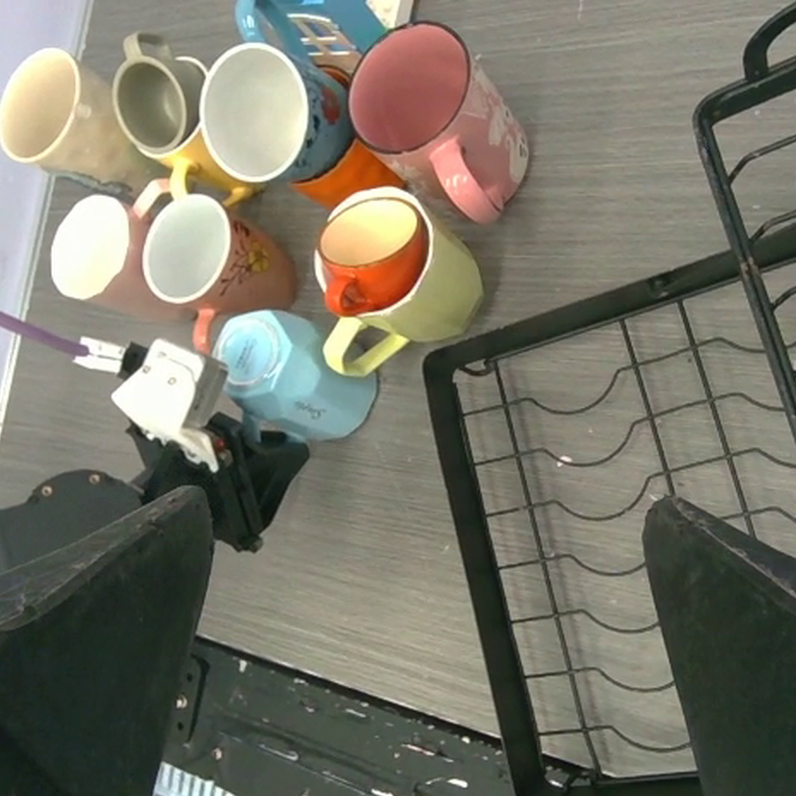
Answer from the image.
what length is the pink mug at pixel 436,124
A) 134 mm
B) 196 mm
A)
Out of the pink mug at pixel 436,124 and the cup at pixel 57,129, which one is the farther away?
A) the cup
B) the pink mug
A)
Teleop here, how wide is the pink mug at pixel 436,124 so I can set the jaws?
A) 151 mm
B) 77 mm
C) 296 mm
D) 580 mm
B)
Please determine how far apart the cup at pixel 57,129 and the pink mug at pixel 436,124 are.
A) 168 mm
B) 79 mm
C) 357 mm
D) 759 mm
C)
